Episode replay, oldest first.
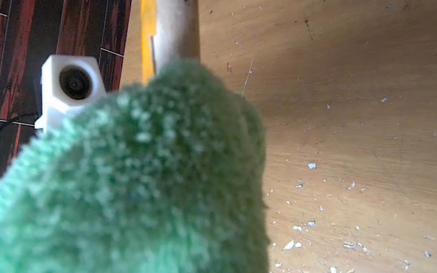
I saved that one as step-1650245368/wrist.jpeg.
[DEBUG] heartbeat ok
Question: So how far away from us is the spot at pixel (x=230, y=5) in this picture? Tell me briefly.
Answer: Estimated at 42.1 cm.

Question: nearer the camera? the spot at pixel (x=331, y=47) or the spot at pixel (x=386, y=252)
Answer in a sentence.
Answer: The spot at pixel (x=386, y=252) is closer.

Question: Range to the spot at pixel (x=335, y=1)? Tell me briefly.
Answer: 30.4 cm.

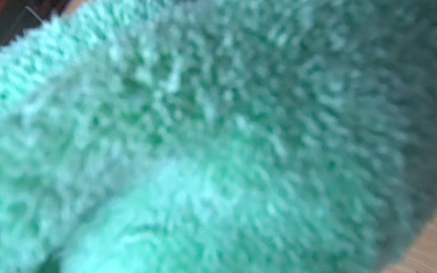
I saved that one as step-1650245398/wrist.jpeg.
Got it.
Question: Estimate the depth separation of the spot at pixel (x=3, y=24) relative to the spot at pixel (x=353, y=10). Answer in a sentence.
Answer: It's 59.8 cm deeper.

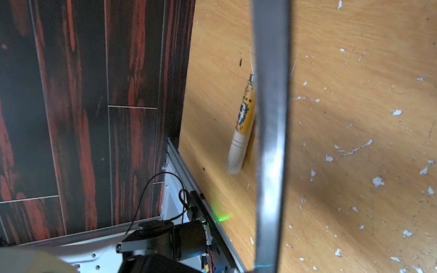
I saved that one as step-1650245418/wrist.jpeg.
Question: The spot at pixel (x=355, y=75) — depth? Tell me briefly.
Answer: About 19.4 cm.

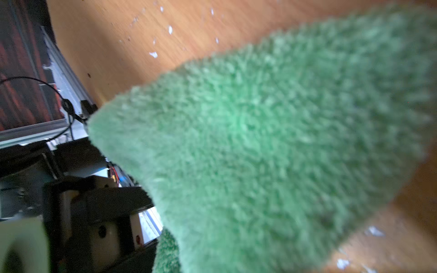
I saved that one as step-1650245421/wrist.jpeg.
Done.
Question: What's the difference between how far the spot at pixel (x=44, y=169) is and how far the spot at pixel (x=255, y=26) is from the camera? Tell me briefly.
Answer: by 14.0 cm

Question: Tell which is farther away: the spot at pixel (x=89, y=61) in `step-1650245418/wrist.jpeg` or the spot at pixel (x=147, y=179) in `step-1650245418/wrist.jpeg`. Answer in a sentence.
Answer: The spot at pixel (x=147, y=179) in `step-1650245418/wrist.jpeg` is deeper.

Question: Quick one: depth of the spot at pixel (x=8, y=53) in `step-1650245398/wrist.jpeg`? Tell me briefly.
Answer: Maybe 5.4 cm.

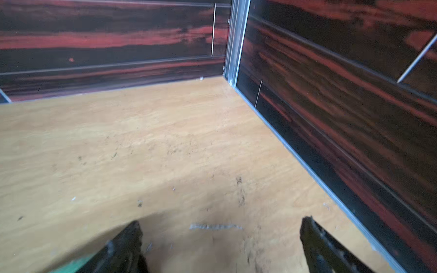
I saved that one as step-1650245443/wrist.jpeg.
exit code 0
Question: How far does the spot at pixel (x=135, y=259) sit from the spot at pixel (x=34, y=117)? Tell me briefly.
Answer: Looks like 36.8 cm.

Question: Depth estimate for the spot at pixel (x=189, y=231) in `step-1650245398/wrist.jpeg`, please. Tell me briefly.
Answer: Close to 5.1 cm.

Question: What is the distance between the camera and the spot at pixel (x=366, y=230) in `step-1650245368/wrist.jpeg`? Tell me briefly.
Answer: Around 25.6 cm.

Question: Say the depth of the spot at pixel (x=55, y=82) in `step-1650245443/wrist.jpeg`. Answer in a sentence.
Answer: Its depth is about 34.5 cm.

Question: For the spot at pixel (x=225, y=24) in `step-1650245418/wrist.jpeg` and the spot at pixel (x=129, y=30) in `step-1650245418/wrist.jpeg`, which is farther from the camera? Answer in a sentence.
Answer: The spot at pixel (x=129, y=30) in `step-1650245418/wrist.jpeg` is farther.

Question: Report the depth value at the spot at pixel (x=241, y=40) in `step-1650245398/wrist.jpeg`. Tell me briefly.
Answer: About 5.2 cm.

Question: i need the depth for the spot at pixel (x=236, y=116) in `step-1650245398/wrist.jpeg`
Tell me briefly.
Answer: Around 5.0 cm.

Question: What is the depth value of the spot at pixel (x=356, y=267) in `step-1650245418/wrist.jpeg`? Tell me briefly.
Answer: Depth: 18.5 cm.

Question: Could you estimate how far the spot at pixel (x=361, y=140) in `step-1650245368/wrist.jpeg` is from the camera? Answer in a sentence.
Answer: It's about 26.9 cm away.

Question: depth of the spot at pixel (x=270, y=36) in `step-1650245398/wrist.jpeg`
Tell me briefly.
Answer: About 5.4 cm from the camera.

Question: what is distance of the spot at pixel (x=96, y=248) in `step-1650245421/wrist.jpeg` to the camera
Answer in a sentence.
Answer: It's about 8.1 cm away.

